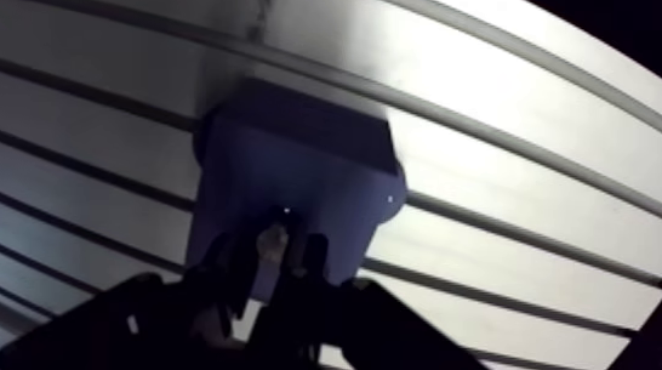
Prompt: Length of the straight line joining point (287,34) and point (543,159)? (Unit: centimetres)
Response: About 15.8 cm apart.

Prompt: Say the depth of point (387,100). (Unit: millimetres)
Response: Close to 240 mm.

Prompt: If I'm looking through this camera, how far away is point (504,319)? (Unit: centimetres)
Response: Estimated at 29.2 cm.

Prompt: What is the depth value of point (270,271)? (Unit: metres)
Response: Looks like 0.187 m.

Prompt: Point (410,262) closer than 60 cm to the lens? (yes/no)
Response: yes

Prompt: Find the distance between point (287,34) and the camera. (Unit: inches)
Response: Approximately 8.8 in.

